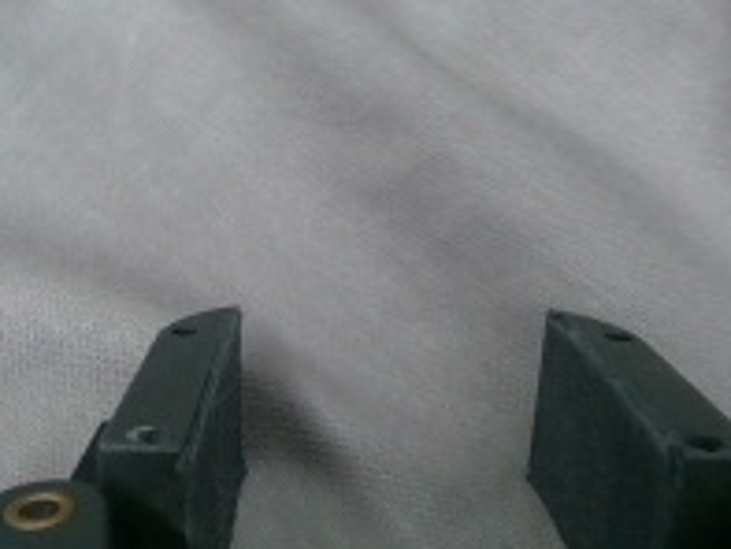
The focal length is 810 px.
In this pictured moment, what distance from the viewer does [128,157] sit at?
0.138 metres

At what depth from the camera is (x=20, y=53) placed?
0.144 metres

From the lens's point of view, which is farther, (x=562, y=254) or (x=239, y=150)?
(x=239, y=150)

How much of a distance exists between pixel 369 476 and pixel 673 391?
0.124 ft

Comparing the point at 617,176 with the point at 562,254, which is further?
the point at 617,176

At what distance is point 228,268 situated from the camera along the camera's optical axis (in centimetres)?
11.6

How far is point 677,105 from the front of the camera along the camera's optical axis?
0.143m

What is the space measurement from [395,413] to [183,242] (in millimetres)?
41

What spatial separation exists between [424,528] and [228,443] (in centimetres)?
2.8

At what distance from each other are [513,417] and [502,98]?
63 mm

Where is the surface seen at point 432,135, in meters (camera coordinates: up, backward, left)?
(0.023, -0.134, -0.011)

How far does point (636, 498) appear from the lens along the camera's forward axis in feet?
0.243

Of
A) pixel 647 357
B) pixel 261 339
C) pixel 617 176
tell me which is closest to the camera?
pixel 647 357

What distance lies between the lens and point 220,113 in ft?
0.466

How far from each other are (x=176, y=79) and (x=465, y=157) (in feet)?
0.179

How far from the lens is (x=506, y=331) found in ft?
0.358

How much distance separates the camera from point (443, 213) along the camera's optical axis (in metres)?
0.119

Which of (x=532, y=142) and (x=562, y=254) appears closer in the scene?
(x=562, y=254)

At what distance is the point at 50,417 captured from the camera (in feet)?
0.339

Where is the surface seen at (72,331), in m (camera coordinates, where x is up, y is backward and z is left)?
(-0.008, -0.109, 0.041)

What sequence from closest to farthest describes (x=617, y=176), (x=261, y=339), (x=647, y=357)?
1. (x=647, y=357)
2. (x=261, y=339)
3. (x=617, y=176)

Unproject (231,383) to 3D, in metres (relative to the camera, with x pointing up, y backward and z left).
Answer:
(-0.012, -0.088, 0.015)
